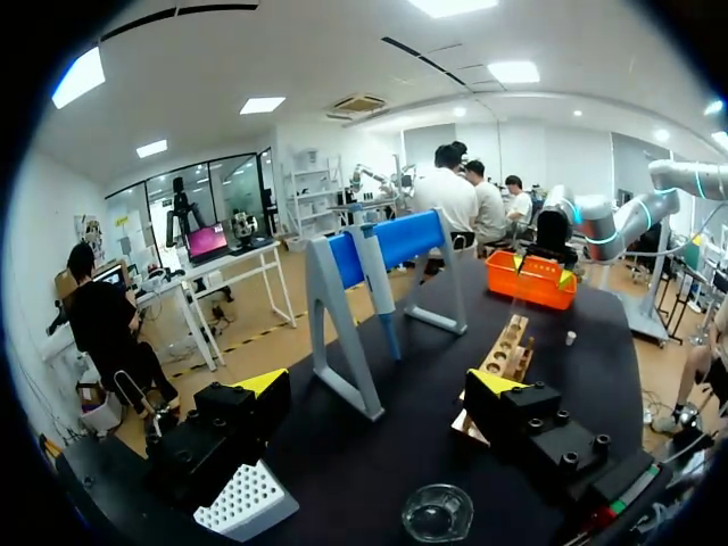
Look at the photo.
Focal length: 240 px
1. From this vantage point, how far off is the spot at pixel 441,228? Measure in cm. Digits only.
45.9
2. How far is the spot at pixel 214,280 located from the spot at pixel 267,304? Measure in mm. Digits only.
836
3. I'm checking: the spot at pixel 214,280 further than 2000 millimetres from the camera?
Yes.
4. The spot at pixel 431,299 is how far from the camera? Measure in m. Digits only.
0.676
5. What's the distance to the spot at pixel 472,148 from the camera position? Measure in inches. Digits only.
182.8
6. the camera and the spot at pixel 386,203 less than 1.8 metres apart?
No.
